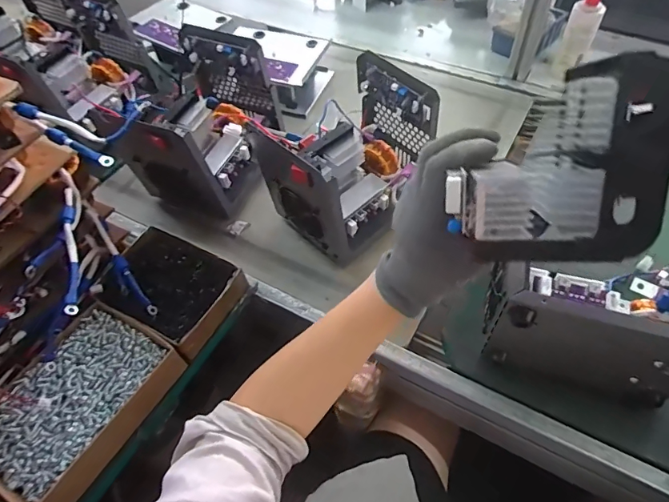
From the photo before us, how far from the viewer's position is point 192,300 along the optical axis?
605 millimetres

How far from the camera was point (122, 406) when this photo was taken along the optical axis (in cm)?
50.9

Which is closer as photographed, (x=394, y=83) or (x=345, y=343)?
(x=345, y=343)

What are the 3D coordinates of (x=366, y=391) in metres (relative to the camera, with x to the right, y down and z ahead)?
(0.043, 0.184, 0.573)

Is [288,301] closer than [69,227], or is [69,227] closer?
[69,227]

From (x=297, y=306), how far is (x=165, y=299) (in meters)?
0.179

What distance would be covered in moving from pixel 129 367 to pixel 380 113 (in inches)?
20.02

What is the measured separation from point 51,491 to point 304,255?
40.0cm

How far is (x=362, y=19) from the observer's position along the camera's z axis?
1.116 meters

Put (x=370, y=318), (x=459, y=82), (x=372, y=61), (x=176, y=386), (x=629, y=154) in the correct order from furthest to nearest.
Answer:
(x=459, y=82), (x=372, y=61), (x=176, y=386), (x=370, y=318), (x=629, y=154)

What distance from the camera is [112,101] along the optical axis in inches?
32.70

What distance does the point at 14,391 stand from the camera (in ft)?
1.712

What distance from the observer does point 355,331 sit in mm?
386

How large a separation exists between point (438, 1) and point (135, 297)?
1.000 m

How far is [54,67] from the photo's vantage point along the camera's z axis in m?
0.796

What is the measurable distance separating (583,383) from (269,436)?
0.365 metres

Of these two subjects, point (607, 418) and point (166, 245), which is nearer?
point (607, 418)

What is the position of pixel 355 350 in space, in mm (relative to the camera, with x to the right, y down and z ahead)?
(19, 89, 394)

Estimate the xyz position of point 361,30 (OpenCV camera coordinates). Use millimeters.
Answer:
(68, -549, 1129)

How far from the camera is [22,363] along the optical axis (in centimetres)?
55.1

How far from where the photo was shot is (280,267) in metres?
0.656

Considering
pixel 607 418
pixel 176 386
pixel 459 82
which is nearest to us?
pixel 607 418

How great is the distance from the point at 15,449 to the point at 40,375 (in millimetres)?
81
